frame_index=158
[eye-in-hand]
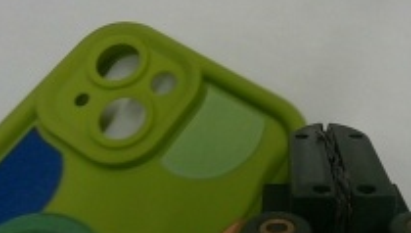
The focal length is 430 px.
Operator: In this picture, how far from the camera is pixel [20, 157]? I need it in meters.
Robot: around 0.124 metres
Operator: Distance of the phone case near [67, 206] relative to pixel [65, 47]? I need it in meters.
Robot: around 0.059 metres
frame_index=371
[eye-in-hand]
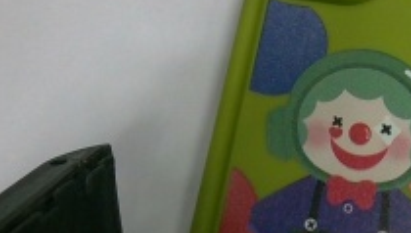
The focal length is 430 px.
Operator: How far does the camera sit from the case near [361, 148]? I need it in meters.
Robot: around 0.105 metres
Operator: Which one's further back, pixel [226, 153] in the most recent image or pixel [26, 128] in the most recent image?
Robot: pixel [26, 128] in the most recent image
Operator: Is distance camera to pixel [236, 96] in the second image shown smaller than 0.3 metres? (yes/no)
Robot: yes
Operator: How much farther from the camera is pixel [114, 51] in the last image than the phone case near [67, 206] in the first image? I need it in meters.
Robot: 0.030 metres
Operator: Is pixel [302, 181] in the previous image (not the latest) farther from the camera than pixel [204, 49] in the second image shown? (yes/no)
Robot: no
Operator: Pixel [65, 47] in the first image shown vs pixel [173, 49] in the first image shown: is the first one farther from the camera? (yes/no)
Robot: yes
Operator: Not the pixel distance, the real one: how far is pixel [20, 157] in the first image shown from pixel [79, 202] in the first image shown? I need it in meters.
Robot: around 0.023 metres
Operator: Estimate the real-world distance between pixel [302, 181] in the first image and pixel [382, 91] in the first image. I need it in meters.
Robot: around 0.059 metres
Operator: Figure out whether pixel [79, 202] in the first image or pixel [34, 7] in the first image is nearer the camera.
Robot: pixel [79, 202] in the first image
